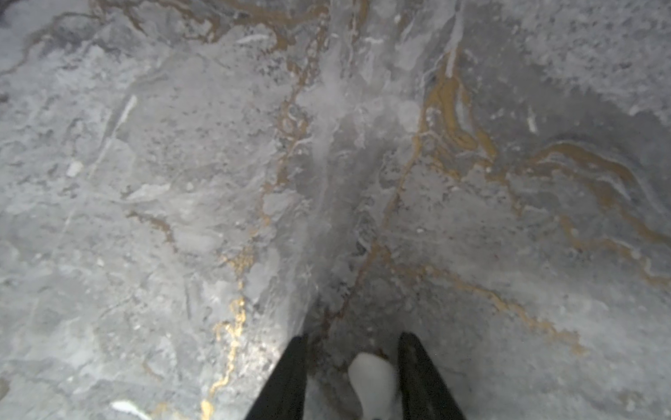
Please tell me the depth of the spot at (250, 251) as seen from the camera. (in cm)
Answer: 10.2
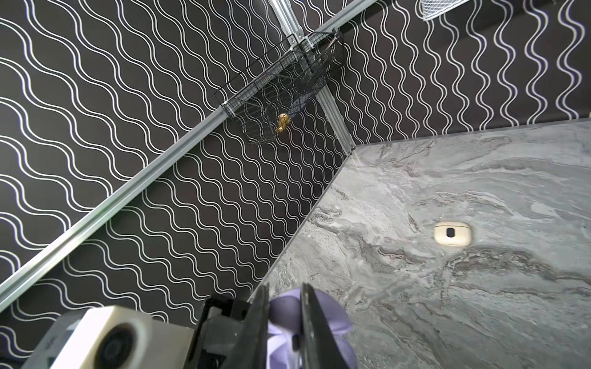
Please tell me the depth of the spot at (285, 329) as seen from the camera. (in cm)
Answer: 6.7
